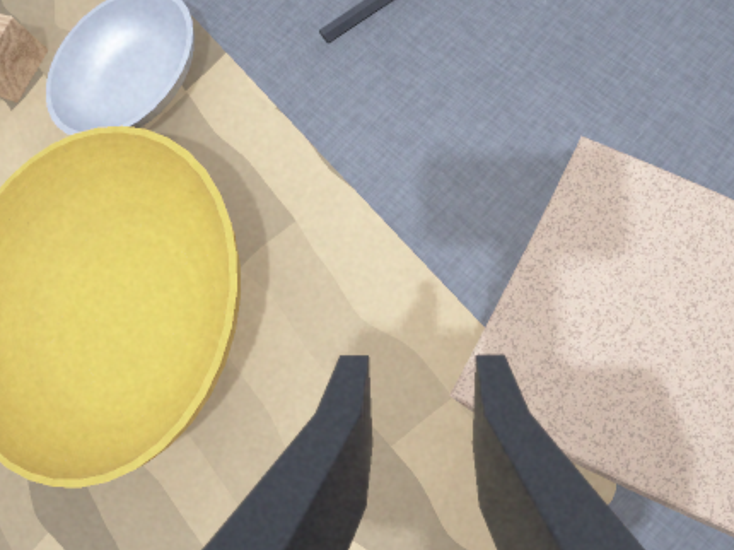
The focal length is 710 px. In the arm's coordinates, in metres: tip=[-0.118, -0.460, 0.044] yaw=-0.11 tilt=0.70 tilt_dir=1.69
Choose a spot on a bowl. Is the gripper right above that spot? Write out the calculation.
Bowl: at (93, 306)
Where the gripper would land if it went straight down: (489, 437)
Offset right in the image ≈ -0.171 m
Offset up in the image ≈ 0.054 m
Image right, in the arm's axes = (cos(yaw), sin(yaw)) = (cos(-0.11), sin(-0.11)) = (0.994, -0.110)
Image up, in the arm's axes = (-sin(yaw), cos(yaw)) = (0.110, 0.994)
Move = offset right × image right + offset up × image up = -0.171 × (0.994, -0.110) + 0.054 × (0.110, 0.994) = (-0.164, 0.072) m
Goal = tip + move = (-0.118, -0.460) + (-0.164, 0.072) = (-0.282, -0.388) m
Length of the move = √((-0.164)² + 0.072²) = 0.179 m
Lined up (within 0.02 m)? 0.179 ≥ 0.02, so no
